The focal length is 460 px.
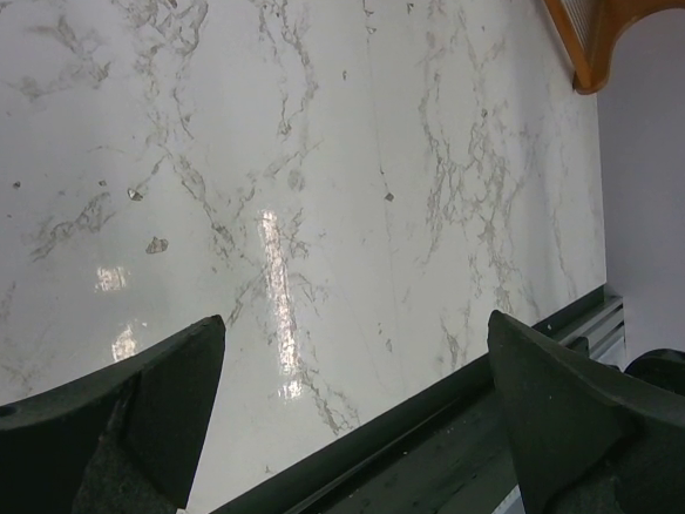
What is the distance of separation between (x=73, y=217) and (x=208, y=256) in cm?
6.3

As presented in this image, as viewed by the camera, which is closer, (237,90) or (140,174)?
(140,174)

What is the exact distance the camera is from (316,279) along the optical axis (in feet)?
0.944

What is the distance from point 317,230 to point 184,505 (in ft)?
0.630

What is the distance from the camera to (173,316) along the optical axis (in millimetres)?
225

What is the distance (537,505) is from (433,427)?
0.935 ft

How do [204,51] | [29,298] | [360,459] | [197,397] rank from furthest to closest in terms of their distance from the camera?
[360,459] > [204,51] > [29,298] > [197,397]

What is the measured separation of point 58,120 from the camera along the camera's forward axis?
19.3 cm

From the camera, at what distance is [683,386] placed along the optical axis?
0.422 m

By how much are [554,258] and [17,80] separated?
0.538m

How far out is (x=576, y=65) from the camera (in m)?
0.565

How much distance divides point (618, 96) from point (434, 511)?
68.2 centimetres

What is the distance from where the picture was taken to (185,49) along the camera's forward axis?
0.761ft

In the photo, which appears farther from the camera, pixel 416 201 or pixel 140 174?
pixel 416 201

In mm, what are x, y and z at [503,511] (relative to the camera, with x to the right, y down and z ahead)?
(161, 254, 444)

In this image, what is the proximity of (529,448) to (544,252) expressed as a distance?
467 mm

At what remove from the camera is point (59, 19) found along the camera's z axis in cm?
19.4

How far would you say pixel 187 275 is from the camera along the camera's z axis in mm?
230

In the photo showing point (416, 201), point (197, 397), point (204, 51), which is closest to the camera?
point (197, 397)

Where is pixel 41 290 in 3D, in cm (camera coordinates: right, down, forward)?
(-12.1, 1.3, 18.7)

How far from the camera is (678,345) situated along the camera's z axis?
0.710 m

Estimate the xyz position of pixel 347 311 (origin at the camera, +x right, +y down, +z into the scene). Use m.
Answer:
(0.004, 0.036, 0.306)

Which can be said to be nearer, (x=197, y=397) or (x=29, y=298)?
(x=197, y=397)
